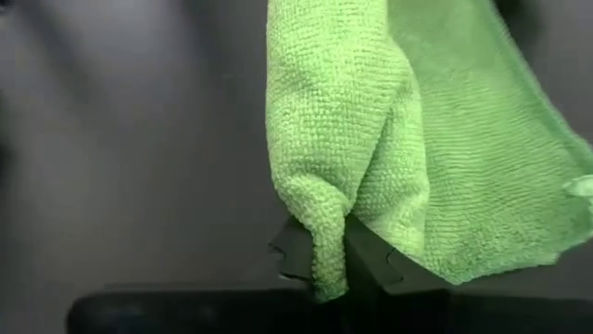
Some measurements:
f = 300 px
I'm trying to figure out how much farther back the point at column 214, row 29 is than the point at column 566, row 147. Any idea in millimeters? 44 millimeters
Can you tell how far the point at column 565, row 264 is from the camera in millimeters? 99 millimeters
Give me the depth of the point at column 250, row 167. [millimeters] 122 millimeters
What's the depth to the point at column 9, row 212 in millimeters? 124 millimeters
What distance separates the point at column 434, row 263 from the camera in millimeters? 104 millimeters
